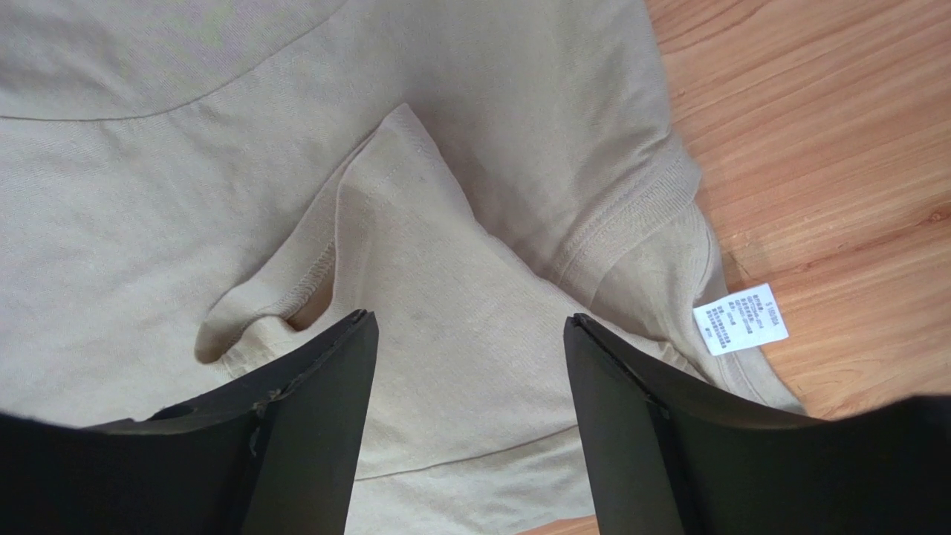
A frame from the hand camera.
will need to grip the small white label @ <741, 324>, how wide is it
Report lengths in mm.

37mm

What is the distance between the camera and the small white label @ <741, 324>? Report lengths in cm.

23.4cm

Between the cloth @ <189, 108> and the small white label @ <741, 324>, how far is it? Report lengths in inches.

10.3in

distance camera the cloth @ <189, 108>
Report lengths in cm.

18.0cm

